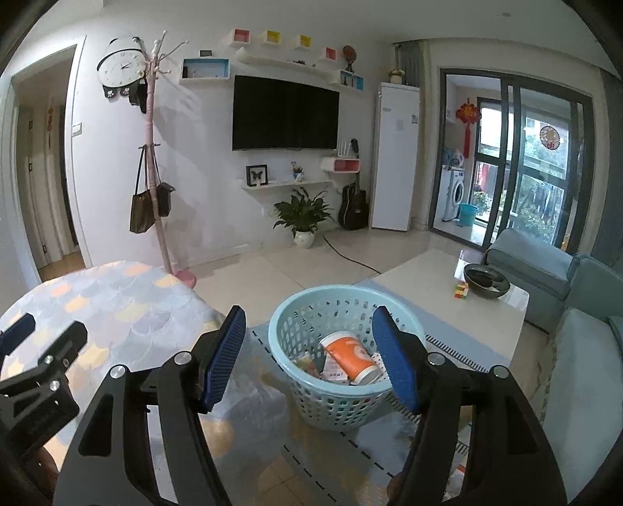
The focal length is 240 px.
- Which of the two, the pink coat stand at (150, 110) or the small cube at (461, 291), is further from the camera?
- The pink coat stand
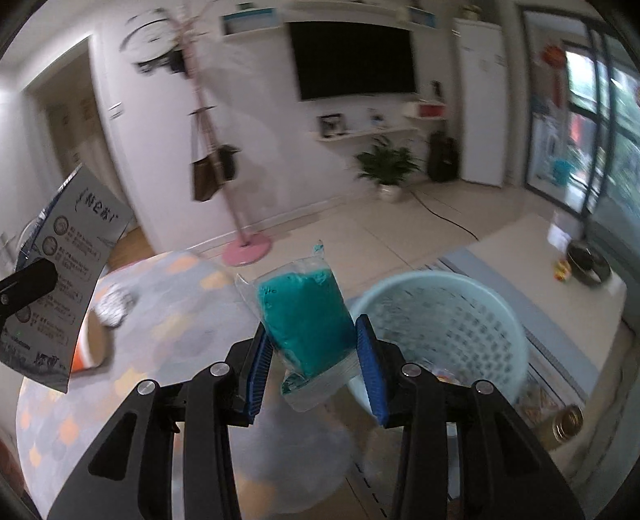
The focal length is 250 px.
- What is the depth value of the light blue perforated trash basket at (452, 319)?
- Roughly 0.41 meters
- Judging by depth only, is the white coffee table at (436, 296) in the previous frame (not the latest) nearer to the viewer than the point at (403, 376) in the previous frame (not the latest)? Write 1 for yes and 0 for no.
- 0
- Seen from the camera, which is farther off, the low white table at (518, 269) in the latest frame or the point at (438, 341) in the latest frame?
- The low white table at (518, 269) in the latest frame
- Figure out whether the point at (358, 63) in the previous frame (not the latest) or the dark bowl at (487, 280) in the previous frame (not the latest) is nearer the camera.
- The dark bowl at (487, 280) in the previous frame (not the latest)
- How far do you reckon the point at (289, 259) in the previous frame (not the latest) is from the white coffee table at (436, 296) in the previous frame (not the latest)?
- Roughly 1.32 meters
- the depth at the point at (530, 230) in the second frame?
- Roughly 0.85 meters
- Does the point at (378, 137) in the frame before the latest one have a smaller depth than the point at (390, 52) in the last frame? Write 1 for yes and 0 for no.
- 0
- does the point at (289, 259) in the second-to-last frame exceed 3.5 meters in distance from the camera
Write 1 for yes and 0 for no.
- 0
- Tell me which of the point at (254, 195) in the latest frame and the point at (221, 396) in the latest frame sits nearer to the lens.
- The point at (221, 396) in the latest frame
